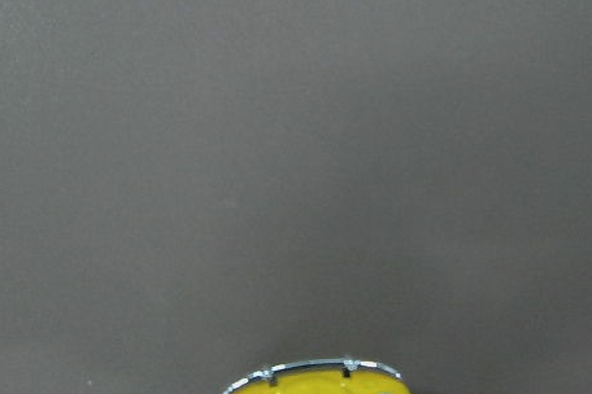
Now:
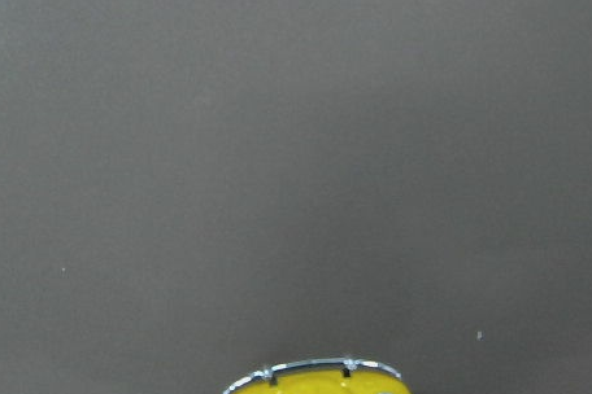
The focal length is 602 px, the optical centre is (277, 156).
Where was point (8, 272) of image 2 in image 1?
[37, 390]
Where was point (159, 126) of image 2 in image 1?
[186, 234]
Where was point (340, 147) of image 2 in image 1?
[373, 252]
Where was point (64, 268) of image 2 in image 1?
[93, 385]
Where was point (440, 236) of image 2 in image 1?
[479, 345]
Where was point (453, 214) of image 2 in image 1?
[492, 321]
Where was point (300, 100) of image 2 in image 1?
[331, 203]
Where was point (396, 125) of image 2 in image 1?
[431, 227]
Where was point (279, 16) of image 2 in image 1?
[308, 114]
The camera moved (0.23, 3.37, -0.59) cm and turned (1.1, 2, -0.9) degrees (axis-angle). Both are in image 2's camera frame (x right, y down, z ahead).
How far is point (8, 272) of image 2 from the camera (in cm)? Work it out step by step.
Same point in image 1: (37, 390)
Lens distortion: small
Without the rotation = (37, 390) rotated by (-1.1, -2, 0.9) degrees = (6, 403)
Shift in y = 403 - 272 = 131 px
Pixels from centre = 403 - 156 = 247 px
Depth = (focal length * move down - pixels from centre * move ahead) / shift = (602 * 3.37 - 247 * (-0.59)) / 131 = (2028.74 - (-145.73)) / 131 = 2174.47 / 131 = 16.6 cm
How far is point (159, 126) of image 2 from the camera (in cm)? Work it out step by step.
Same point in image 1: (186, 234)
Lens distortion: small
Without the rotation = (186, 234) rotated by (-1.1, -2, 0.9) degrees = (163, 245)
Shift in y = 245 - 126 = 119 px
Pixels from centre = 245 - 156 = 89 px
Depth = (focal length * move down - pixels from centre * move ahead) / shift = (602 * 3.37 - 89 * (-0.59)) / 119 = (2028.74 - (-52.51)) / 119 = 2081.25 / 119 = 17.5 cm
